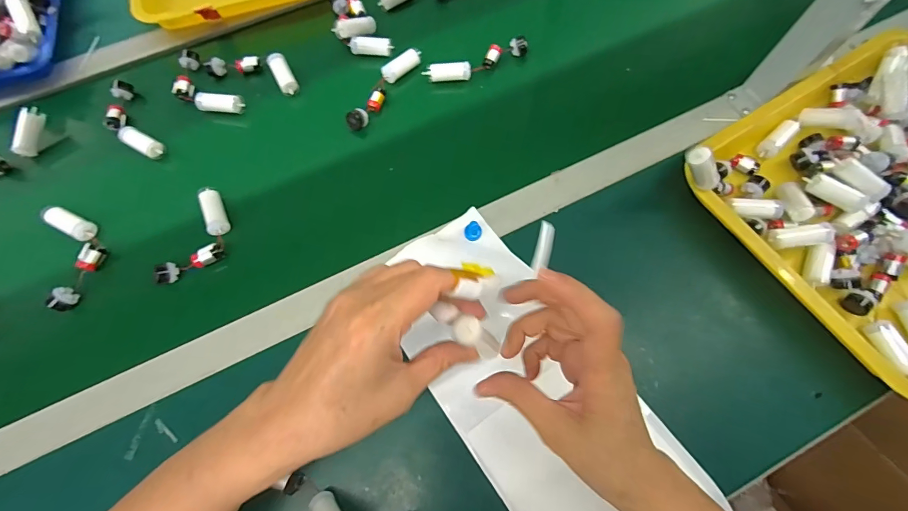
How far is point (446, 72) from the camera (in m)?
0.501
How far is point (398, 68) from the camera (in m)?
0.508
